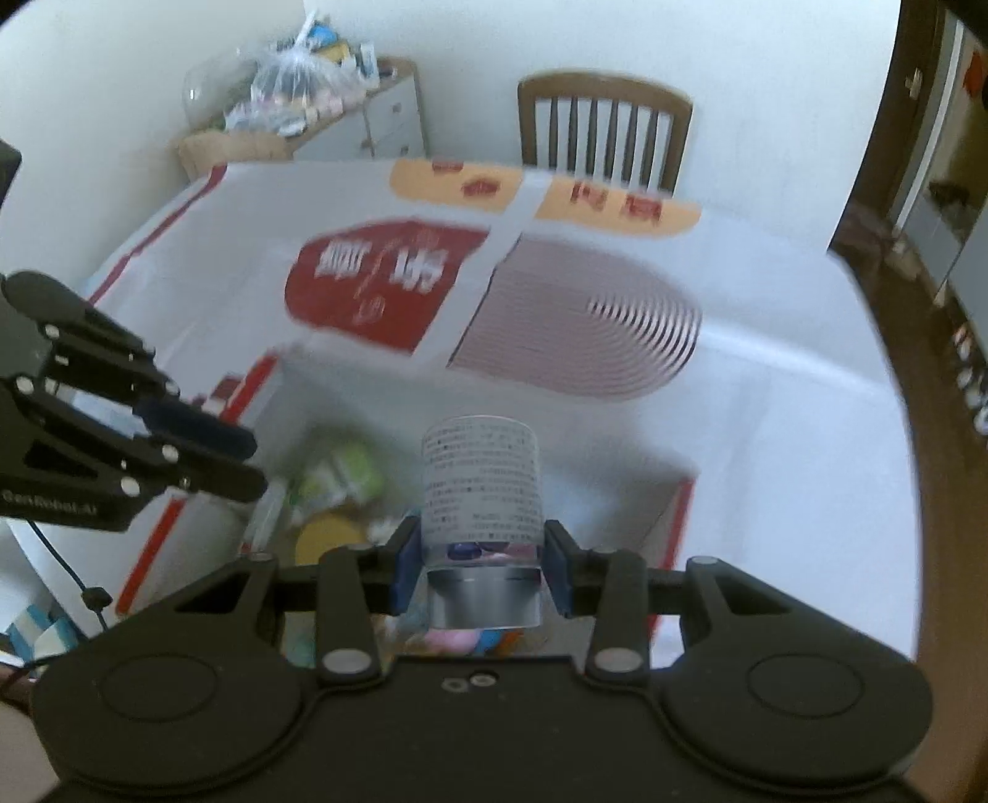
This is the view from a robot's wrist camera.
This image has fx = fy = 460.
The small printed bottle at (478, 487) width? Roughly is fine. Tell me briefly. It's about 4 cm across.
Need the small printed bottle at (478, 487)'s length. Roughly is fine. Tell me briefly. Roughly 6 cm at its longest.
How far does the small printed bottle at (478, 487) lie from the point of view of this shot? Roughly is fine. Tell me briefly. Around 13 cm.
